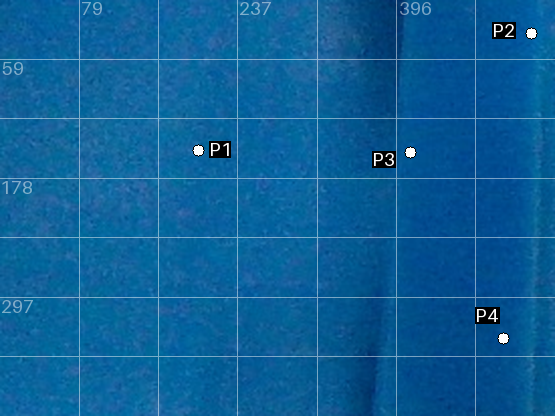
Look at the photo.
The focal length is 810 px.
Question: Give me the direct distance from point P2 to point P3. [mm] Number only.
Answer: 19

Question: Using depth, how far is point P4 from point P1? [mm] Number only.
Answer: 212

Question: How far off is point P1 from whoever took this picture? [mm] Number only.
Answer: 277

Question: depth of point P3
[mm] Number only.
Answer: 83

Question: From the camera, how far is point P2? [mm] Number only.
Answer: 86

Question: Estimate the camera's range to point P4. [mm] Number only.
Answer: 72

